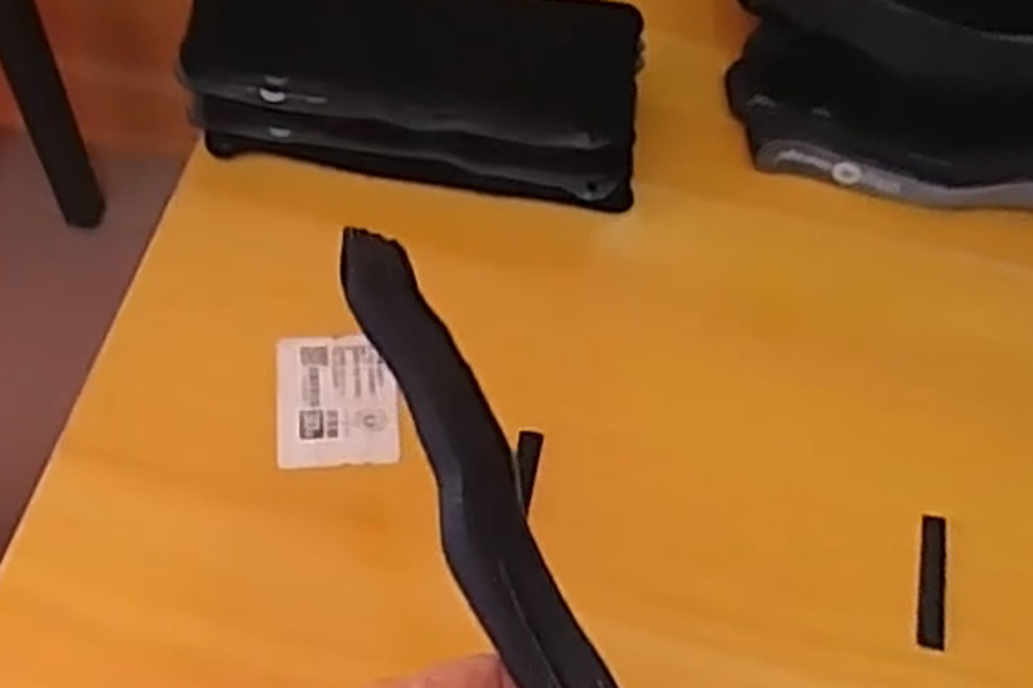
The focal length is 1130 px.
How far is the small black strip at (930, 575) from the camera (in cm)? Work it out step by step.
Endpoints: (933, 515), (930, 649)
Actual span ≈ 5.2 cm
Span in the image = sqrt((933 - 930)^2 + (649 - 515)^2) = 134 px
Distance = focal length * actual span / span in the image = 1130 * 5.2 / 134 = 43.9 cm
